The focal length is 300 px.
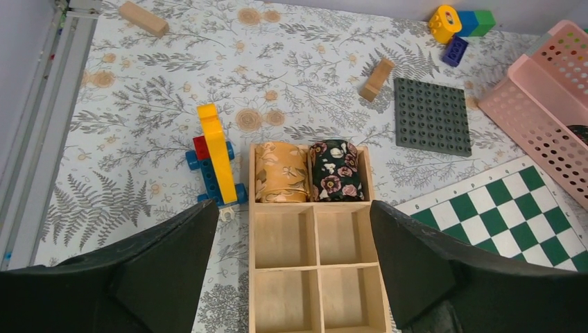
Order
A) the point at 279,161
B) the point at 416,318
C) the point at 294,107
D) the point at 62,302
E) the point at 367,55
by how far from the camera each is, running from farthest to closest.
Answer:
the point at 367,55 → the point at 294,107 → the point at 279,161 → the point at 416,318 → the point at 62,302

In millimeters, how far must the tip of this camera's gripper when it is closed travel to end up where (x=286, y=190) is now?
202

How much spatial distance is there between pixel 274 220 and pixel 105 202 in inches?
8.66

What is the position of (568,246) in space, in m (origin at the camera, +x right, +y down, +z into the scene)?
(0.430, 0.121, 0.464)

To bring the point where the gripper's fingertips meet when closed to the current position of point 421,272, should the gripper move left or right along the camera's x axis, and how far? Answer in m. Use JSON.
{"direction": "right", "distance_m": 0.039}

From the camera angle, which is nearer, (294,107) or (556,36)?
(294,107)

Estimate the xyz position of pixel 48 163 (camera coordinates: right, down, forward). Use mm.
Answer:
(-330, -8, 393)

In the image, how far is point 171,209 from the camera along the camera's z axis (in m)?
0.392

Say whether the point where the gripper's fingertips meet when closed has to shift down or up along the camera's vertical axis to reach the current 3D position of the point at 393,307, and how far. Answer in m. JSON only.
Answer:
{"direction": "down", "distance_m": 0.034}

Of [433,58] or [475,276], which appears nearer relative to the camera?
[475,276]

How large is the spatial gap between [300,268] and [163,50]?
39.2 centimetres

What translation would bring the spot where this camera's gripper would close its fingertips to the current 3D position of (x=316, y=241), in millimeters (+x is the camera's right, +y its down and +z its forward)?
(27, 66, 205)

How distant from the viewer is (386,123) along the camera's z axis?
1.599 ft

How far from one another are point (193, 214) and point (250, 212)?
23.5 cm

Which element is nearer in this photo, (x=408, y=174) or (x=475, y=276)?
(x=475, y=276)

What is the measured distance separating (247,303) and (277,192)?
0.146m

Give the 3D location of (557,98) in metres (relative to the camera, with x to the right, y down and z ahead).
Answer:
(0.500, -0.137, 0.563)

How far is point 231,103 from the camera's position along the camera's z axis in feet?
1.495

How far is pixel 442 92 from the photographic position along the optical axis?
1.694ft

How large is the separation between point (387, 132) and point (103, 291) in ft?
1.540

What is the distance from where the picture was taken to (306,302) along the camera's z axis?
0.377m

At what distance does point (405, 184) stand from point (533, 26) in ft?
1.565

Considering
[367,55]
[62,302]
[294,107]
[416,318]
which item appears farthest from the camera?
[367,55]

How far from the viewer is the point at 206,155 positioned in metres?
0.372

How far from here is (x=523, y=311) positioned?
5.2cm

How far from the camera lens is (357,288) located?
39.3cm

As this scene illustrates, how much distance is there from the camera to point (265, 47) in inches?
19.73
